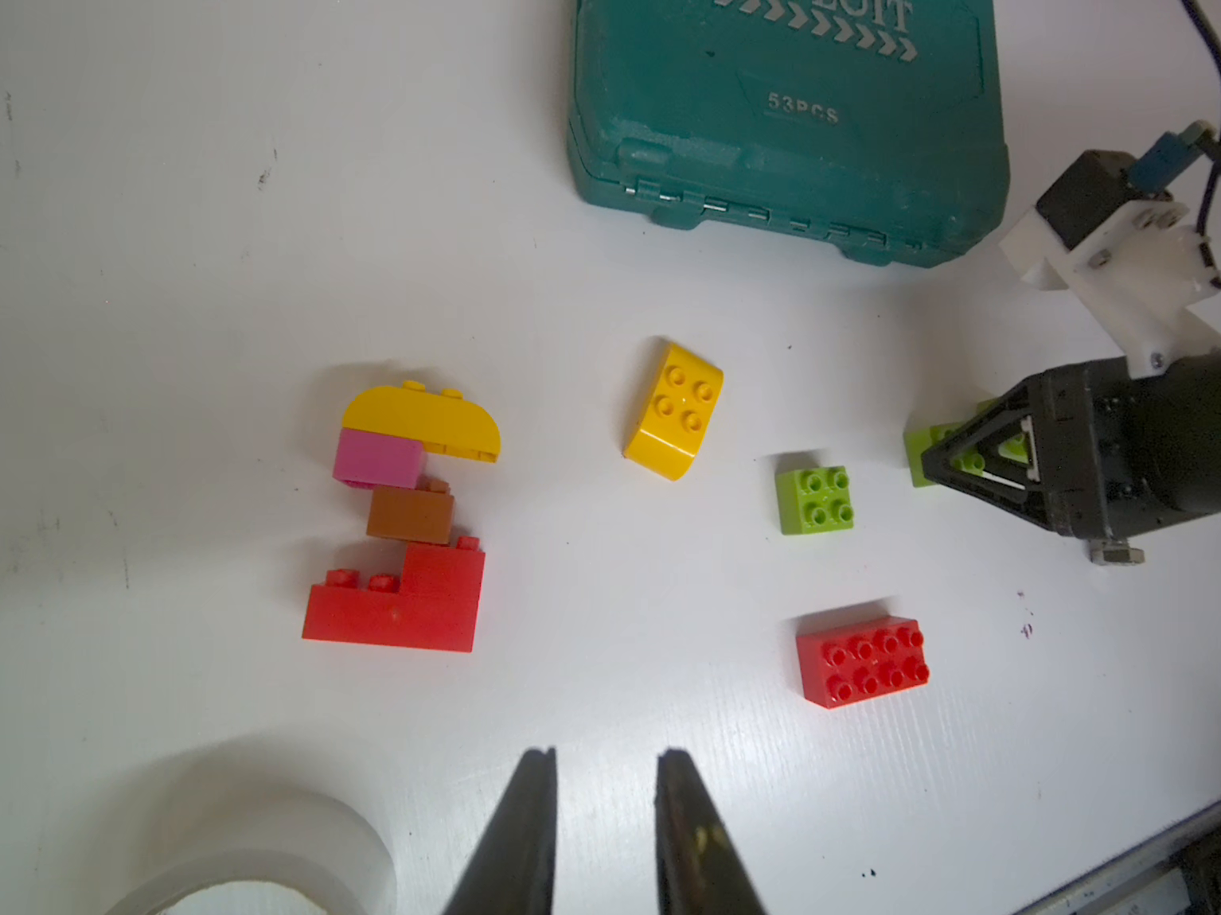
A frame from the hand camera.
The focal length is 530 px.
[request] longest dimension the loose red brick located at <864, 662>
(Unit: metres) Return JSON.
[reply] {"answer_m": 0.066}
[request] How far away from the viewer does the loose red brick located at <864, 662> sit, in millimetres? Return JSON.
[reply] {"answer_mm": 271}
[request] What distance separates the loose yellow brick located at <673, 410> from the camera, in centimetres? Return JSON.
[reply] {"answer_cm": 26.0}
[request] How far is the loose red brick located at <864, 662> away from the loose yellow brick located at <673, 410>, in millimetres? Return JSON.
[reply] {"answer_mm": 154}
